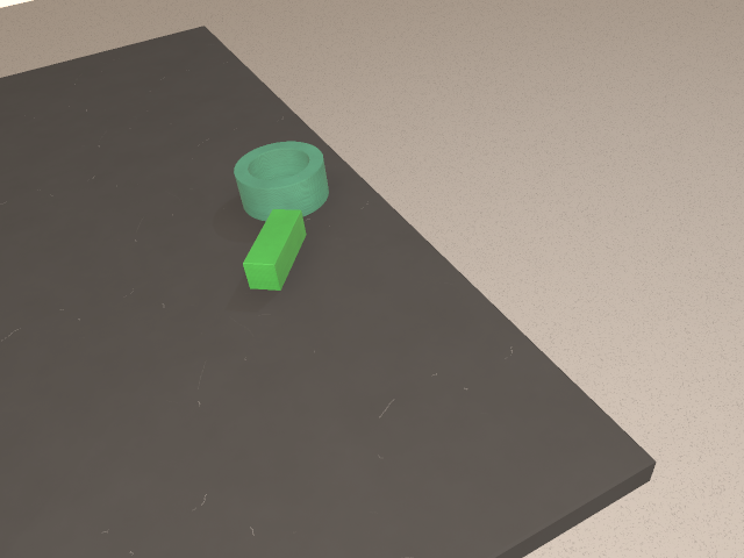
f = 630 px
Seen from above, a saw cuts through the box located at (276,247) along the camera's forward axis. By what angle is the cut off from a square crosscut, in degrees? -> 78 deg
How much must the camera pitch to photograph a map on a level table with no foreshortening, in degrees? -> 50 deg
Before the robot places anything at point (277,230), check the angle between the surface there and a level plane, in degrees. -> 0 deg
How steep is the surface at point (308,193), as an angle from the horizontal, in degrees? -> 90 deg
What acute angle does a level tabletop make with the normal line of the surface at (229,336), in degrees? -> 90 deg
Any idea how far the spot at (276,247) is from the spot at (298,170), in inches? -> 7.4 inches
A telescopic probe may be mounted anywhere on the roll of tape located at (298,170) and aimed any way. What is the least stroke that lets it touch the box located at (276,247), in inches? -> 1.0 inches
